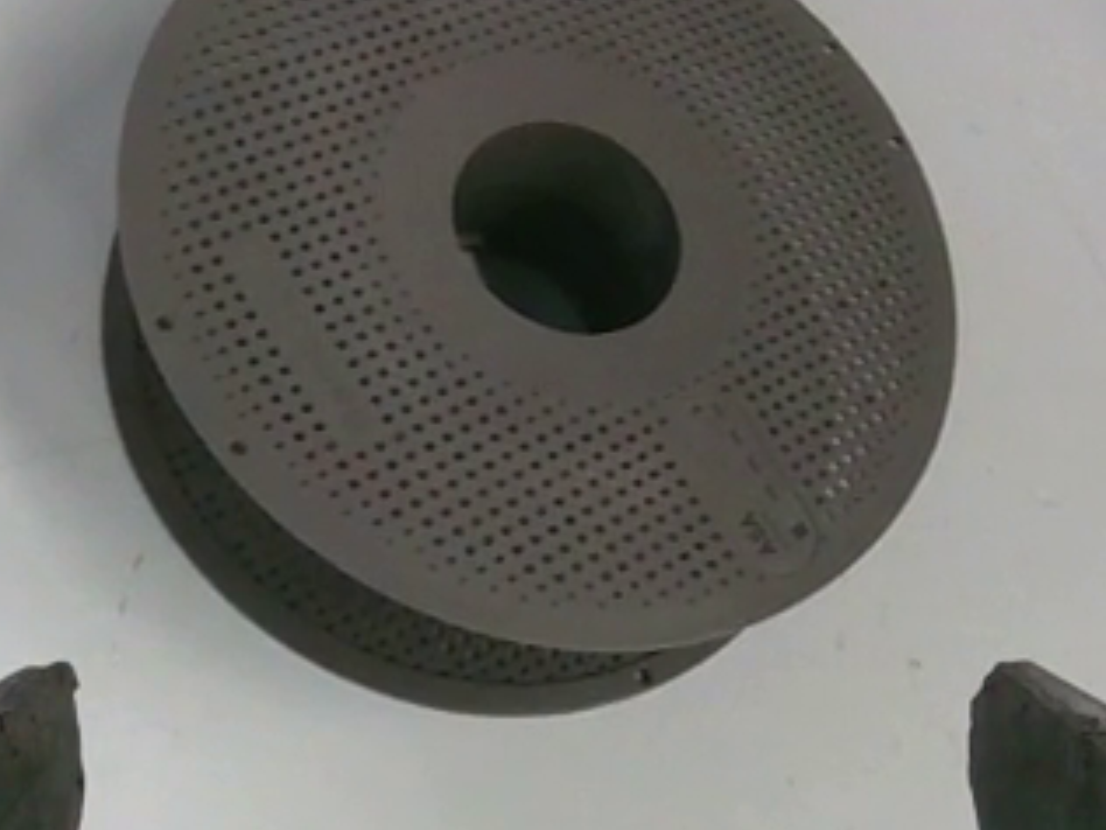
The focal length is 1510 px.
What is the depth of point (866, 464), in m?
0.34
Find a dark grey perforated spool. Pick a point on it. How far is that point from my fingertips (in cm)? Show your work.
Where the fingertips would meet: pixel (527, 703), depth ≈ 14.9 cm
Dark grey perforated spool: pixel (516, 429), depth ≈ 32.0 cm
Forward = object depth − fingertip depth = 32.0 − 14.9 = 17.1 cm
Right of the fingertips ≈ -0.4 cm
Down from the fingertips ≈ -3.6 cm
Distance = √(forward² + right² + down²) = √(17.1² + (-0.4)² + (-3.6)²) = 17.5 cm
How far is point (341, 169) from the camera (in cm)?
32.7
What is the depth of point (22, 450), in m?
0.35
